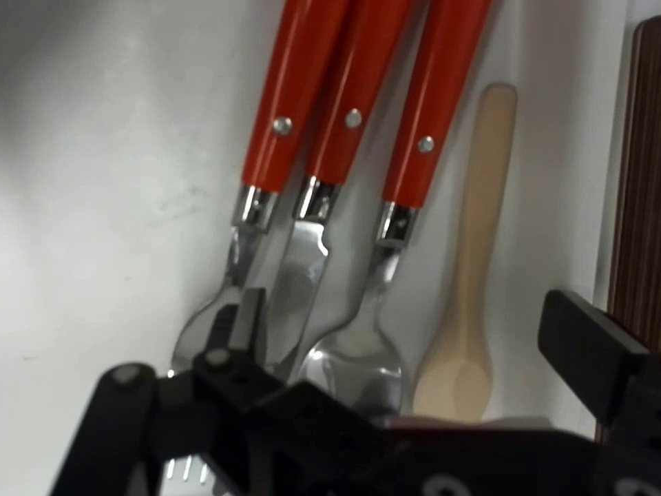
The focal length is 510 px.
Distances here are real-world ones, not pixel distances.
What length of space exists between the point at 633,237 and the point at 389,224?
8.0 cm

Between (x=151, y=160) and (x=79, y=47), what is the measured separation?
0.120 ft

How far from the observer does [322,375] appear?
0.173 metres

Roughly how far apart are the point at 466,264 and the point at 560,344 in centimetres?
3.7

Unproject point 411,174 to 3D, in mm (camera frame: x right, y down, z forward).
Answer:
(24, -22, 155)

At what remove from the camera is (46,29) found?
0.139 meters

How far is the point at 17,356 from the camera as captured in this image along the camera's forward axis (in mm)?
165

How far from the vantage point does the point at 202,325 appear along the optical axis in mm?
166

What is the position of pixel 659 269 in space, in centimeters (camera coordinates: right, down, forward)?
(10.2, 0.7, 16.3)

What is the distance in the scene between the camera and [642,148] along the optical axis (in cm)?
16.3

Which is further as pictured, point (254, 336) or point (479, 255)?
point (479, 255)

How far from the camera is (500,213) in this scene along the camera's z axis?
0.166 meters

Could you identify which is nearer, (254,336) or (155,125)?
(254,336)

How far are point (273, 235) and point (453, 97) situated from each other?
0.068 m

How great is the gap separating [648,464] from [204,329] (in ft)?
0.409

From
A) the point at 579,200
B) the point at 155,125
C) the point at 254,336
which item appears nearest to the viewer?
the point at 254,336

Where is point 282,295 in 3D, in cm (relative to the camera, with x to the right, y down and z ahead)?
(-1.6, 1.6, 16.6)

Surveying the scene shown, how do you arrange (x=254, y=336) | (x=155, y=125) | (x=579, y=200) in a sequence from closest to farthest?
(x=254, y=336), (x=155, y=125), (x=579, y=200)

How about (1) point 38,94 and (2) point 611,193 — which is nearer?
(1) point 38,94

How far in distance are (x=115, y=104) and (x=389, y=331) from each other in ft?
0.381

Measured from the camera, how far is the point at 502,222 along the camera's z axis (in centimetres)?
16.7

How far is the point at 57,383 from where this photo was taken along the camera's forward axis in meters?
0.170

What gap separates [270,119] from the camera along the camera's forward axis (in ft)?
0.473
